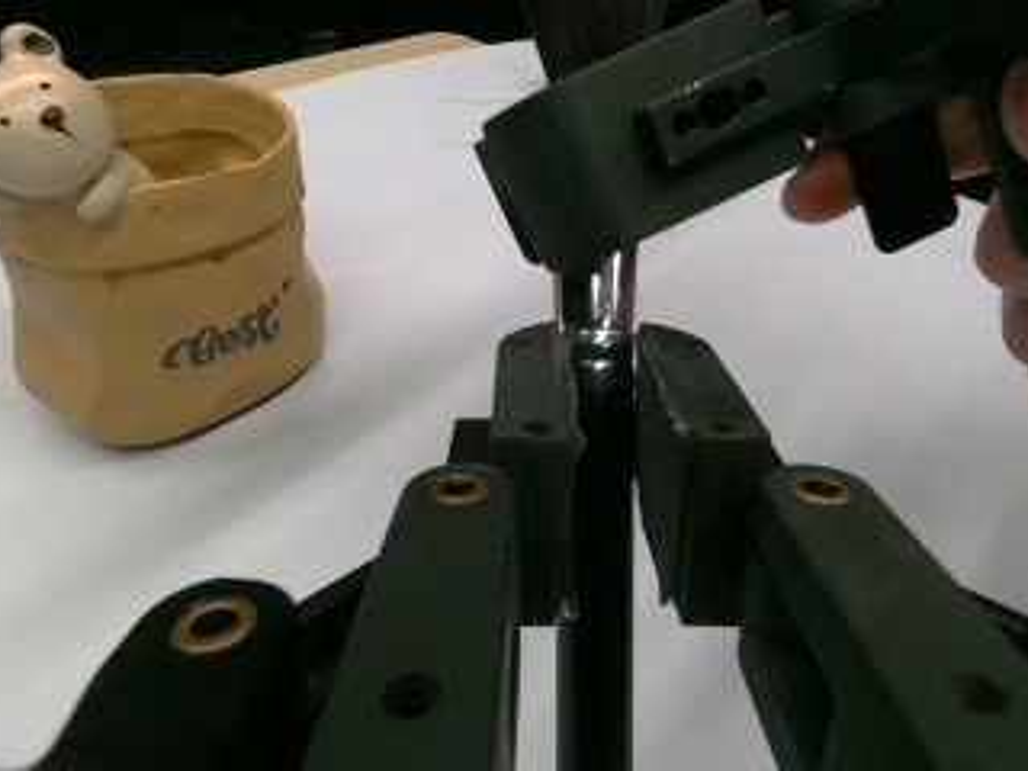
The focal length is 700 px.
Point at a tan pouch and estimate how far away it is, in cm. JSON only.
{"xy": [168, 297], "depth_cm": 16.6}
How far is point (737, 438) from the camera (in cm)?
7.5
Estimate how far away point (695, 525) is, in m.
0.079
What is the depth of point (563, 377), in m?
0.090
